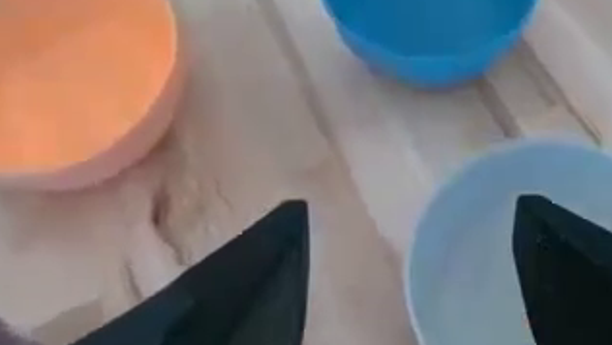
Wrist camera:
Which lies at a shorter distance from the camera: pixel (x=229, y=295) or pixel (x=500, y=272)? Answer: Pixel (x=229, y=295).
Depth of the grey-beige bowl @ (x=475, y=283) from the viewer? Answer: About 39.6cm.
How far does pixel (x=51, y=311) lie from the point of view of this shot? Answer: About 42.4cm.
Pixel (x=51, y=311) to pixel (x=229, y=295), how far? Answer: About 39.2cm.
